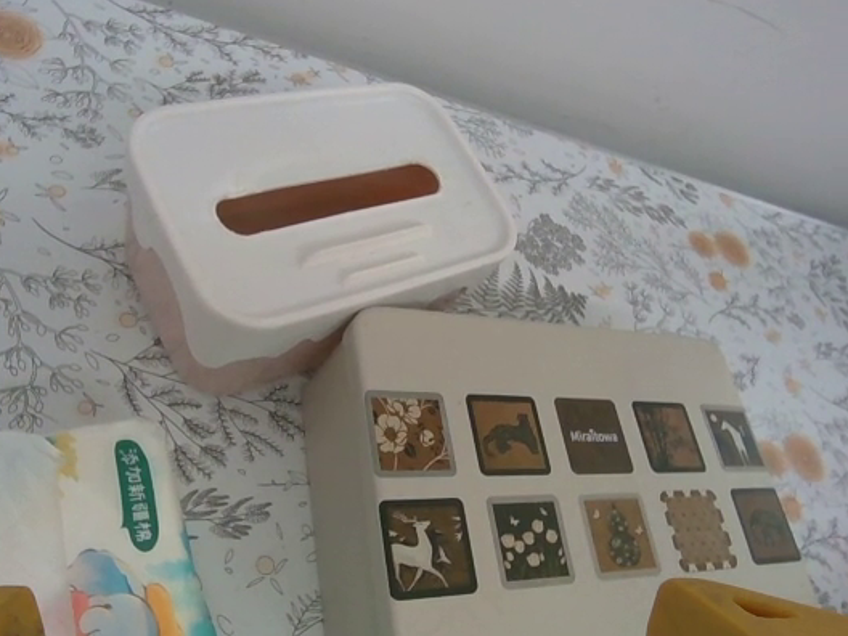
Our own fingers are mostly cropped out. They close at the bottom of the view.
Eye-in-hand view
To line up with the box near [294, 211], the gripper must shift left.
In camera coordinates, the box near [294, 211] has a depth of 12.0 in.
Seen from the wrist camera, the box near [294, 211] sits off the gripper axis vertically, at 0.6 in up.
